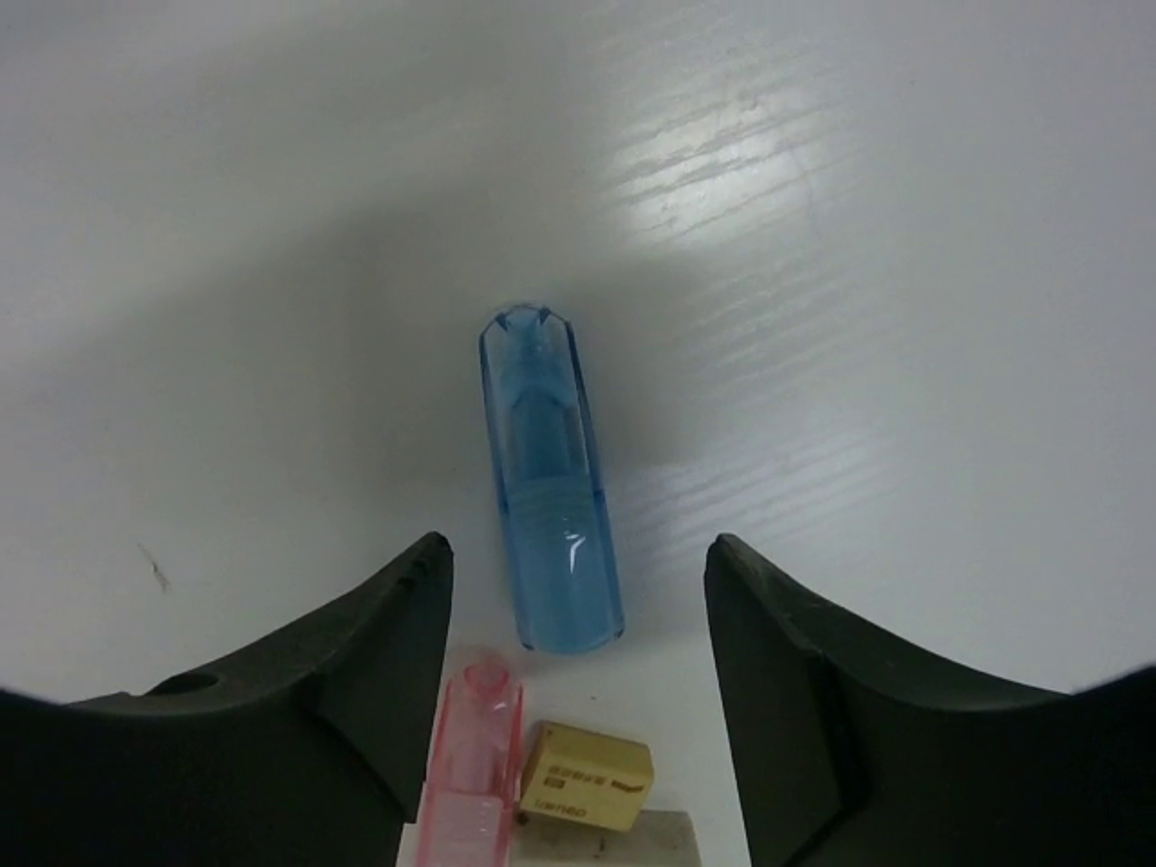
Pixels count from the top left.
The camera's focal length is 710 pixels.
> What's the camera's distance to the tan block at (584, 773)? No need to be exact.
About 7 in
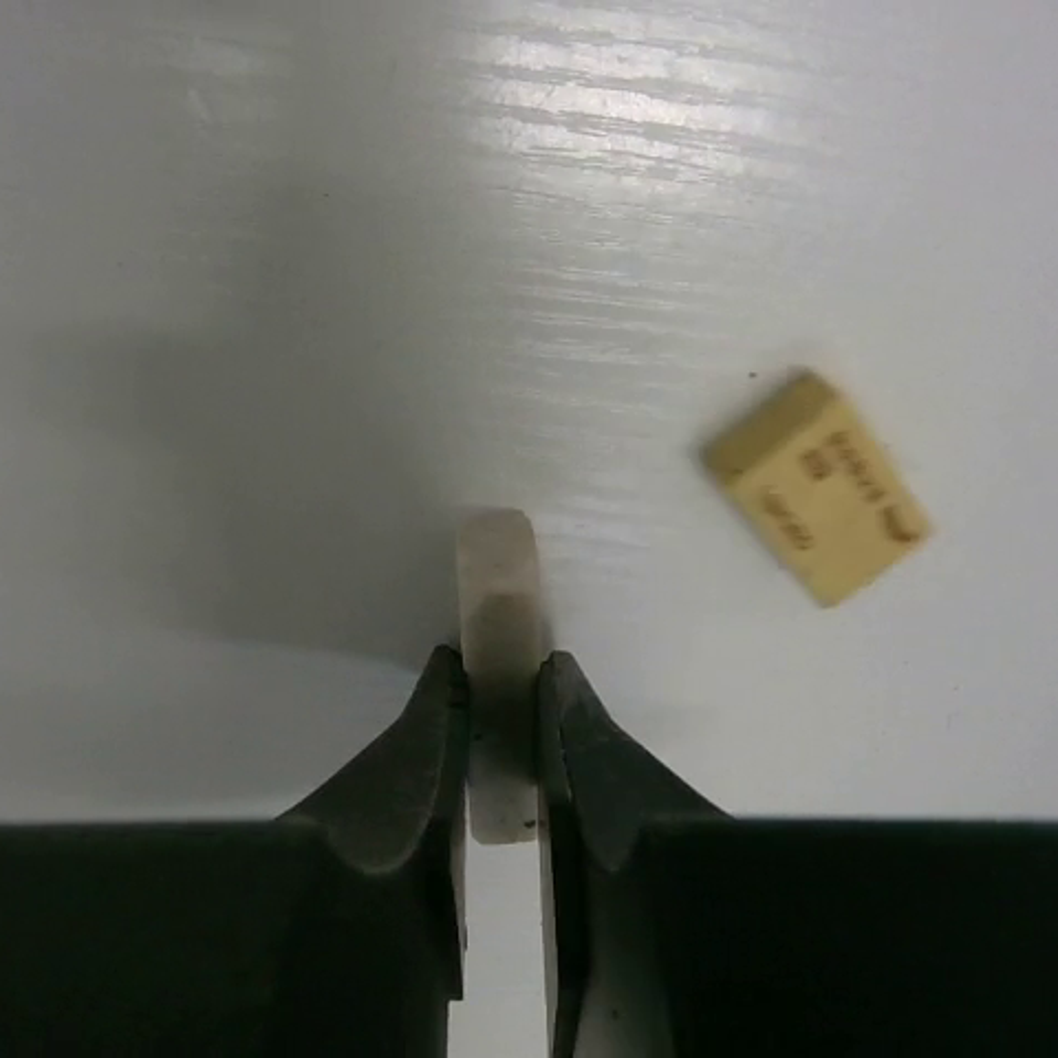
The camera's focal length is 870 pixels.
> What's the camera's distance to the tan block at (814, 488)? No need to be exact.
About 5 in
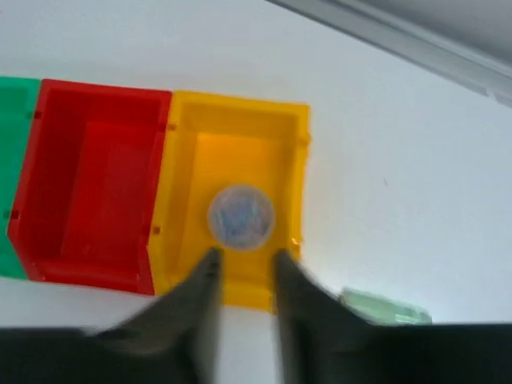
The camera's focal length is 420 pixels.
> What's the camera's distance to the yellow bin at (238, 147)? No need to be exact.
About 16 in
